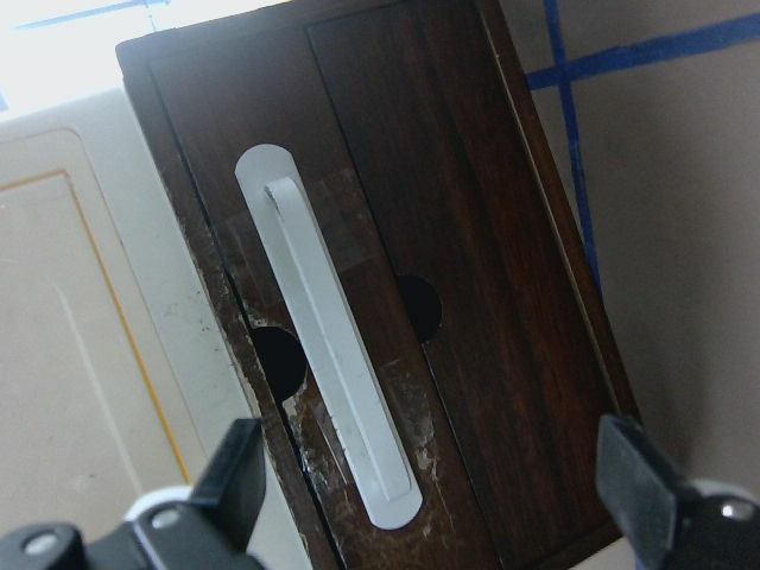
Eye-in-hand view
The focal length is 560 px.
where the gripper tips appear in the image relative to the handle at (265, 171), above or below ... below
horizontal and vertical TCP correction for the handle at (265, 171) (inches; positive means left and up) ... [3.0, 2.7]
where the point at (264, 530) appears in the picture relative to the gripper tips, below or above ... below
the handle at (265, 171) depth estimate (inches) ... 10.8
